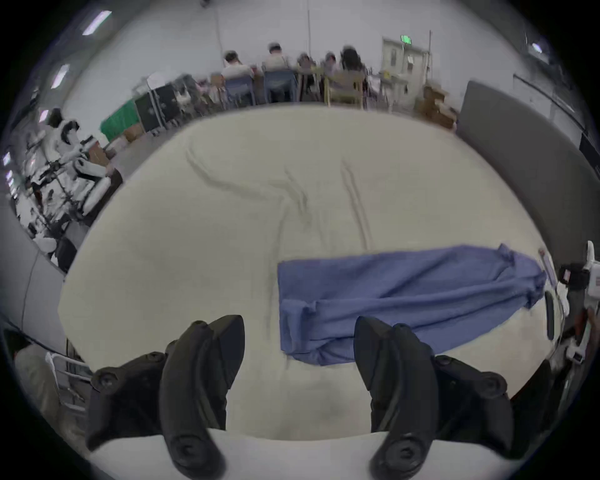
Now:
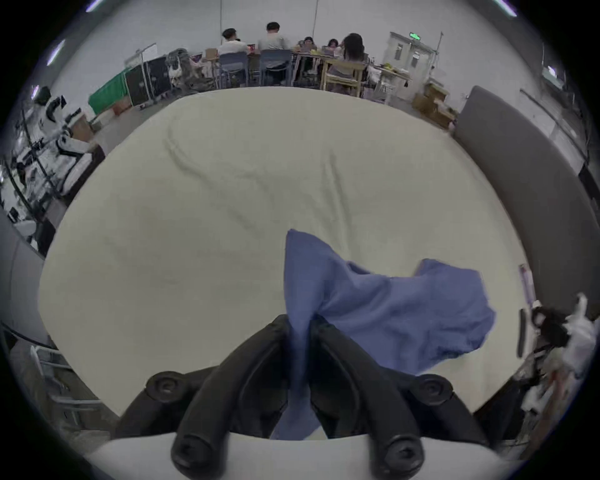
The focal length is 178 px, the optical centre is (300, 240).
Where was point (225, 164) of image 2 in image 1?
[248, 176]
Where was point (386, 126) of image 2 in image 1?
[391, 132]
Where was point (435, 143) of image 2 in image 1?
[439, 143]
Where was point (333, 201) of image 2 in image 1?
[353, 202]
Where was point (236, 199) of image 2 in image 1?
[264, 206]
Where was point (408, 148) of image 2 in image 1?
[415, 151]
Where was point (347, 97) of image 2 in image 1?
[352, 109]
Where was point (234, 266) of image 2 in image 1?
[268, 263]
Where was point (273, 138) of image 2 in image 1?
[290, 151]
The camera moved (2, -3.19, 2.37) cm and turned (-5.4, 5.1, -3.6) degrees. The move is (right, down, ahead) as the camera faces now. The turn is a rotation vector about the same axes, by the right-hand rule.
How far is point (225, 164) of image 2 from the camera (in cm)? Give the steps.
In image 1: (248, 176)
Lens distortion: too large to triangulate
Estimated depth ≈ 36.1 cm
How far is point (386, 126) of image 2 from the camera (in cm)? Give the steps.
In image 1: (391, 132)
Lens distortion: too large to triangulate
Estimated depth ≈ 60.2 cm
